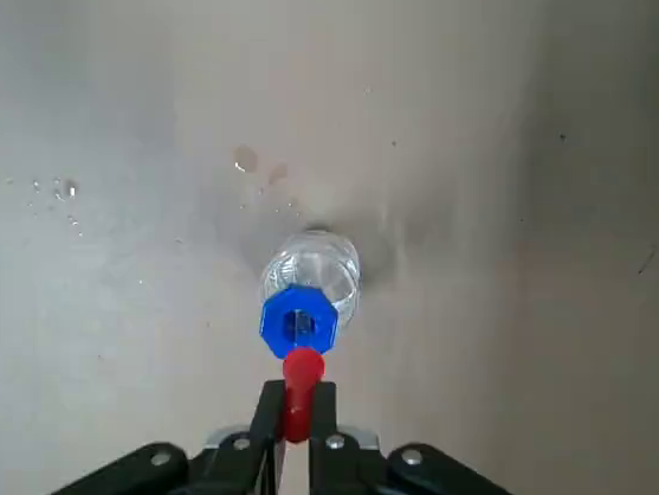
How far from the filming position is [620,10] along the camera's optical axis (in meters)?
0.265

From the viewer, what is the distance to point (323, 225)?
0.304 metres

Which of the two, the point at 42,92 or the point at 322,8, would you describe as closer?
the point at 322,8

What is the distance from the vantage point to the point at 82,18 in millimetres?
289

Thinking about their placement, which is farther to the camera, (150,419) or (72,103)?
(150,419)

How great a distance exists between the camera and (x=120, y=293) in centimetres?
32.5

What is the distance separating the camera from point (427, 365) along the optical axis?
31.9 cm

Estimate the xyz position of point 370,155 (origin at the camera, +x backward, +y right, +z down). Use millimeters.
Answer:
(-293, 26, -59)

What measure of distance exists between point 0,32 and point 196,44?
132mm

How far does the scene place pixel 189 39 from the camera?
0.940ft

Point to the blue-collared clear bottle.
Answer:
(311,283)

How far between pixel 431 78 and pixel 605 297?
182 mm

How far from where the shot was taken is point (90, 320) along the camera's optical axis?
0.331 m

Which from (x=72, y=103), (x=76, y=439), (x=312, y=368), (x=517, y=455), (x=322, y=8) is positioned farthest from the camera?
(x=76, y=439)

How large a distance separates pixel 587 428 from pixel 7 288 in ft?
1.398

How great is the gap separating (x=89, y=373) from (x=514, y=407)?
1.015ft

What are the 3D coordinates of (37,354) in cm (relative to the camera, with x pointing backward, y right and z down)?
(-34.0, -21.9, 8.0)

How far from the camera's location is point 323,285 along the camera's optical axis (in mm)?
229
